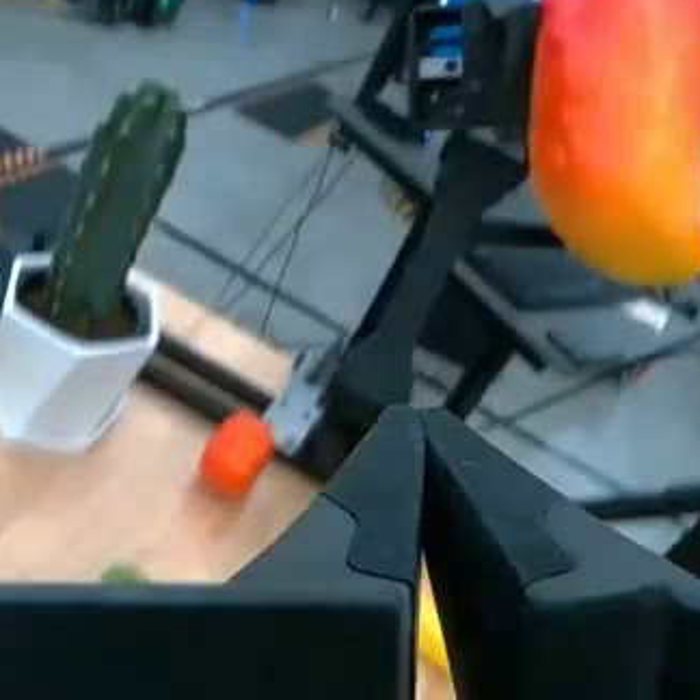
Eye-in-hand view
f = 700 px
Where would you grab the ribbed cactus, its left or right side, to pull it out toward the nearest side edge of the image?
a) left
b) right
Answer: a
If a robot used the red fruit at (634, 39)'s position as its estimate of where the ribbed cactus is, which way would that estimate be off in the image, right or left?
a) right
b) left
Answer: a
Which would a tape measure from the camera show a smaller reading for, the ribbed cactus or the red fruit at (634, 39)?
a) the red fruit
b) the ribbed cactus
Answer: a
